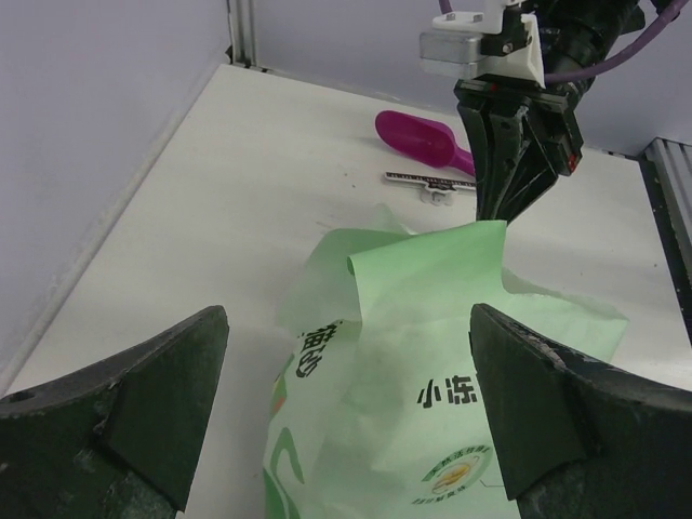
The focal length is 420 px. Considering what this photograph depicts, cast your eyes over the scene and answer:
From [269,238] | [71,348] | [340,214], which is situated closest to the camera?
[71,348]

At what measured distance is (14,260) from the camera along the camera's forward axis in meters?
0.36

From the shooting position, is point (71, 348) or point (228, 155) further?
point (228, 155)

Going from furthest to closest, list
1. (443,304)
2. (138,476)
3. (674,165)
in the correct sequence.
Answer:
(674,165)
(443,304)
(138,476)

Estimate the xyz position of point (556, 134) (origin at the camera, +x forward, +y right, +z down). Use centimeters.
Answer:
(30.5, 14.8, -9.0)

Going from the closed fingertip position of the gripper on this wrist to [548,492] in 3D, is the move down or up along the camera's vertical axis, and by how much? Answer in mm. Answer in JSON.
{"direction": "down", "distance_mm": 31}

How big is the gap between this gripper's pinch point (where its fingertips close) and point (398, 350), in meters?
0.04

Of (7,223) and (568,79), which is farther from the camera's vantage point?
(7,223)

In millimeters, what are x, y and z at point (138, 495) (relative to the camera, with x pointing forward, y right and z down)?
(87, -45, 50)

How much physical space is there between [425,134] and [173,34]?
13.81 inches

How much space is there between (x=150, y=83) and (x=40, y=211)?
0.21m

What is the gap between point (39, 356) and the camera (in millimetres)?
396

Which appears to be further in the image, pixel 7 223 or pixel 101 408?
pixel 7 223

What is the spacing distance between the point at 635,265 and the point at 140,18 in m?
0.68

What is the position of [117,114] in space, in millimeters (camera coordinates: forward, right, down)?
(457, -258, -158)

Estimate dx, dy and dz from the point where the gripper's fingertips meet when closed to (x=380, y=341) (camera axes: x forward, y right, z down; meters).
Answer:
(0.027, 0.014, 0.015)

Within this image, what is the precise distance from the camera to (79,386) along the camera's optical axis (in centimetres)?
8.0

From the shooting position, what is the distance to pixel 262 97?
0.65 m

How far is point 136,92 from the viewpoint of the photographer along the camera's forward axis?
482 millimetres

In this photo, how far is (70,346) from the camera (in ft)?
1.33

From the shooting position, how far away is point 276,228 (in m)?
0.52

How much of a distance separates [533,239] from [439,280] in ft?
1.39

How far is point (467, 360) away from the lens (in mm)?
210

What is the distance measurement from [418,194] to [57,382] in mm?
529

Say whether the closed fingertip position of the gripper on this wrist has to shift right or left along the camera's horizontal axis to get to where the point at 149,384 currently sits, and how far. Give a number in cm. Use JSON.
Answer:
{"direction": "left", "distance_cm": 4.2}

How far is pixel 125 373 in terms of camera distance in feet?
0.28

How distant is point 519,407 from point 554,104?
9.03 inches
